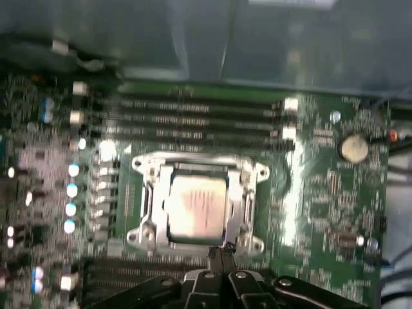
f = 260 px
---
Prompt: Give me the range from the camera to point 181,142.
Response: 19.2 cm

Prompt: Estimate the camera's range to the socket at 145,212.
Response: 18.8 cm

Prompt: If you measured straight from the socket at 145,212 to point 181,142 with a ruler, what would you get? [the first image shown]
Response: 5.9 cm

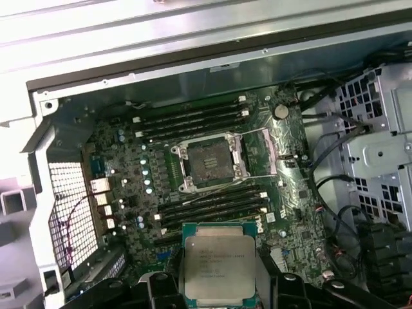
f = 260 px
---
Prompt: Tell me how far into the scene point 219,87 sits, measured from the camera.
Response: 32.8 cm

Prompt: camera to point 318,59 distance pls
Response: 28.9 cm

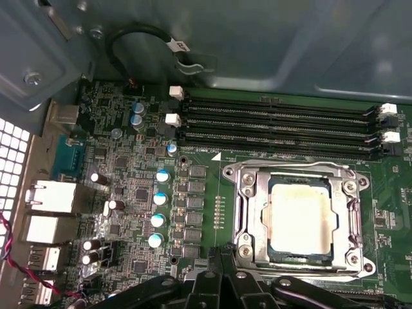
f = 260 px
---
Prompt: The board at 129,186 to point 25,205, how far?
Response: 5.9 cm

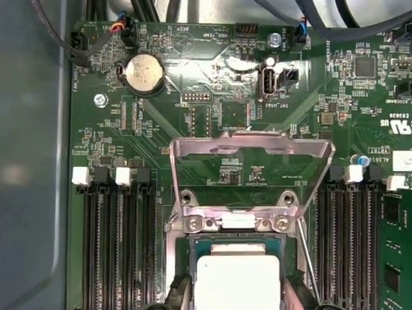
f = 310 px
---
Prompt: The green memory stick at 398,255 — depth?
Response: 14.5 cm

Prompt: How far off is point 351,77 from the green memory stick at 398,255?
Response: 9.7 cm

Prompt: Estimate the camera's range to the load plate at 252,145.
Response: 16.8 cm

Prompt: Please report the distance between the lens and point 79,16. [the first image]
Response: 11.7 cm

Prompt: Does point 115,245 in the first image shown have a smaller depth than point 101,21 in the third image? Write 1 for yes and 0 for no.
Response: 0

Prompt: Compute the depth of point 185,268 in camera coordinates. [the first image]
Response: 19.1 cm

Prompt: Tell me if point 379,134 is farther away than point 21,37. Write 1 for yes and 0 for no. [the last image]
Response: 1

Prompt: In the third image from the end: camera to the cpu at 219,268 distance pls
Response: 15.4 cm

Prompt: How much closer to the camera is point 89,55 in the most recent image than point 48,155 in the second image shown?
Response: 8.3 cm

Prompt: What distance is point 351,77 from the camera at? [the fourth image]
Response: 17.0 cm

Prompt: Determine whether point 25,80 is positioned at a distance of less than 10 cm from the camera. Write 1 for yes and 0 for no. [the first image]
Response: 0

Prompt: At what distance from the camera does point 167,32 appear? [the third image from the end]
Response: 21.3 cm

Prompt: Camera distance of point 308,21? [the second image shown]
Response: 21.6 cm

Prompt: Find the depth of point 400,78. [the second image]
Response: 29.1 cm

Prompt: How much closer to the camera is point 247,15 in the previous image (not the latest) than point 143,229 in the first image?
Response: 6.0 cm

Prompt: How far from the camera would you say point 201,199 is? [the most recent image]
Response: 16.7 cm

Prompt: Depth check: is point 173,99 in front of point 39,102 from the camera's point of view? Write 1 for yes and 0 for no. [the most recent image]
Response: 0

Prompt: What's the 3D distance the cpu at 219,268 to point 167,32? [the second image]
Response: 18.6 cm

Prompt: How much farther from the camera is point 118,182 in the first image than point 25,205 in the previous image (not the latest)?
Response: 5.2 cm

